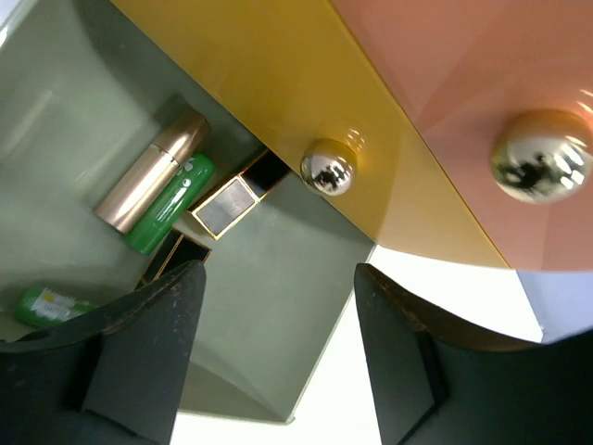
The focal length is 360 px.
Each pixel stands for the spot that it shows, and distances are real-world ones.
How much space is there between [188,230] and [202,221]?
0.75 inches

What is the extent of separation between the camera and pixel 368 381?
1.338 ft

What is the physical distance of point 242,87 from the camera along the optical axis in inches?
5.37

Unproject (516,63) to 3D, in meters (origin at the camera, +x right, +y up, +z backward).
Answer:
(0.050, 0.037, -0.079)

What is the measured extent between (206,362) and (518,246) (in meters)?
0.195

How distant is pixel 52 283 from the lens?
197 mm

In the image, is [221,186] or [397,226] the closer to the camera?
[397,226]

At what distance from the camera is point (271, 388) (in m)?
0.236

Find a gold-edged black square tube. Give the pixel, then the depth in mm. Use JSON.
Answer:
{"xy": [233, 200], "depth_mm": 226}

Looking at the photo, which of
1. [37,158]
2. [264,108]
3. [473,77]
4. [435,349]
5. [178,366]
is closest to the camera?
[435,349]

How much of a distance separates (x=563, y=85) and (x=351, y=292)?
6.91 inches

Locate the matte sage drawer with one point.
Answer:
(279, 320)

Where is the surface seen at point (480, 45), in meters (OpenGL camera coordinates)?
(0.042, 0.040, -0.079)

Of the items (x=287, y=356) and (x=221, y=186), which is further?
(x=287, y=356)

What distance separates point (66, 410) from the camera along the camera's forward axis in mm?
61

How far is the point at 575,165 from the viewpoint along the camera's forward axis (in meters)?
0.086

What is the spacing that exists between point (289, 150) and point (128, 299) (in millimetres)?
97

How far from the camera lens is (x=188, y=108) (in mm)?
213

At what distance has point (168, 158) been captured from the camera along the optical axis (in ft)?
0.669

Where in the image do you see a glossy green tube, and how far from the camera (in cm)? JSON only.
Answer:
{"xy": [173, 205], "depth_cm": 20.9}

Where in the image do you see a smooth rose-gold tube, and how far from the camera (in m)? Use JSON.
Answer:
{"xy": [153, 172], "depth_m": 0.202}
